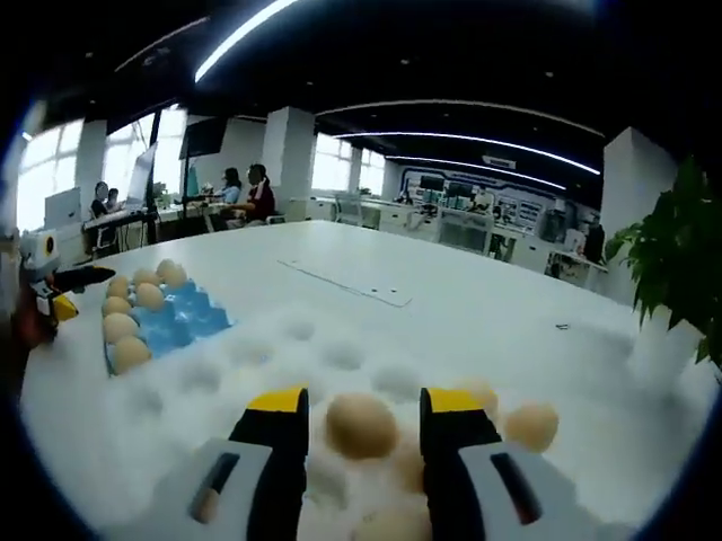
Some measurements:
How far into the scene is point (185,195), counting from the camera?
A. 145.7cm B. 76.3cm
A

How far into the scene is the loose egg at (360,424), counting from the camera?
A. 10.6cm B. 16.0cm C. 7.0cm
A

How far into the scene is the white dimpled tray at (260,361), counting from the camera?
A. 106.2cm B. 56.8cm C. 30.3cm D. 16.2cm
D

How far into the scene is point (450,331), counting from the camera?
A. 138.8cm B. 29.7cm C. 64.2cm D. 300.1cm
B

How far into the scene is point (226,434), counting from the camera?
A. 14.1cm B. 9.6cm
B

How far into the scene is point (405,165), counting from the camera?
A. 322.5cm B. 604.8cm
B

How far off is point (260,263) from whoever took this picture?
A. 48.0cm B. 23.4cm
A

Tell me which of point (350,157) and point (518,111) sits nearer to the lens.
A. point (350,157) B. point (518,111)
B

